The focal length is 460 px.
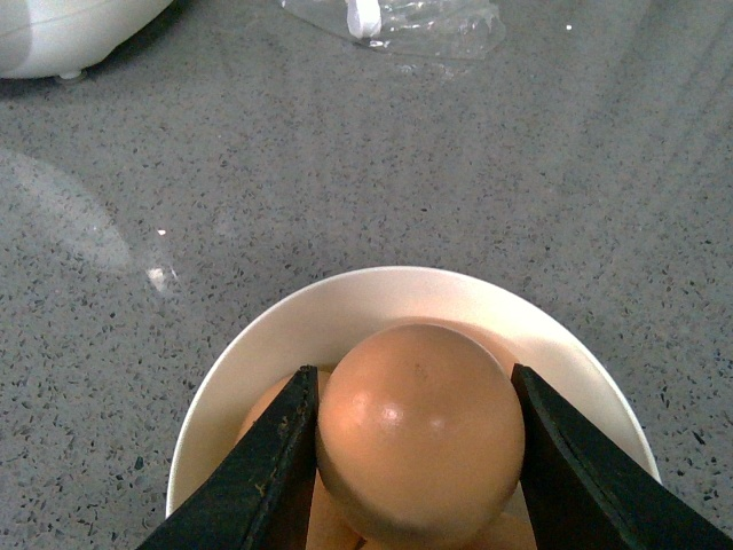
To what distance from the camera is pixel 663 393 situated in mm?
168

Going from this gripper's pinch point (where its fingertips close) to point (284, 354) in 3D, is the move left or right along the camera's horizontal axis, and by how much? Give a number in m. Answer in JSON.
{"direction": "left", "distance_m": 0.032}

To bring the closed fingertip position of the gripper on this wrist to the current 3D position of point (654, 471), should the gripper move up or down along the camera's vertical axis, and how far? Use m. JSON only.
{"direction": "down", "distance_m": 0.022}

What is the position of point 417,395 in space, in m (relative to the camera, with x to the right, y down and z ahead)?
(0.008, 0.019, 0.077)

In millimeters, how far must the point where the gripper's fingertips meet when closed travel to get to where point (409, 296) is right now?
44

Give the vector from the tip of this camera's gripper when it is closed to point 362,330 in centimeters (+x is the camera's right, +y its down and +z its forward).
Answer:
(-0.9, -0.7, 4.2)

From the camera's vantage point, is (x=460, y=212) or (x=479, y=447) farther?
(x=460, y=212)

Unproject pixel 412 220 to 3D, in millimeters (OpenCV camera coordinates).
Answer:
(22, -29, 218)

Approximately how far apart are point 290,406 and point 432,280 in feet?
0.226

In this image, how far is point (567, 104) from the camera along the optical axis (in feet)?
0.933

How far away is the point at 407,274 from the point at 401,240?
0.074 meters

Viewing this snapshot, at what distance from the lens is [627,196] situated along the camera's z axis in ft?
0.766

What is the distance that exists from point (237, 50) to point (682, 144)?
0.949ft

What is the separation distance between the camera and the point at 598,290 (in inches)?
7.71

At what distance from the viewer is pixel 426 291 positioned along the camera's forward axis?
0.458ft

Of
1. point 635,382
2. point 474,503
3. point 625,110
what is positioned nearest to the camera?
point 474,503

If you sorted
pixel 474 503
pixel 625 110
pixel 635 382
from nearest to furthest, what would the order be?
pixel 474 503 < pixel 635 382 < pixel 625 110

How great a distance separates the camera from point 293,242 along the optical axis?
0.684ft

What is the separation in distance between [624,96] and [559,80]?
4.2 cm

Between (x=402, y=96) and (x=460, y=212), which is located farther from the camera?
(x=402, y=96)

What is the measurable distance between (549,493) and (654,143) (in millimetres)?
257

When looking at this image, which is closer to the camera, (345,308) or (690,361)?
(345,308)

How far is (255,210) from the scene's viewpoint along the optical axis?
0.220m

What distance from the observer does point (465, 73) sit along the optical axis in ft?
0.997

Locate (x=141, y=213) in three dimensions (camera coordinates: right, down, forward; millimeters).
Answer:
(-109, -32, 218)

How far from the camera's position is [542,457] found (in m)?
0.078

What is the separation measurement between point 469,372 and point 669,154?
0.249 m
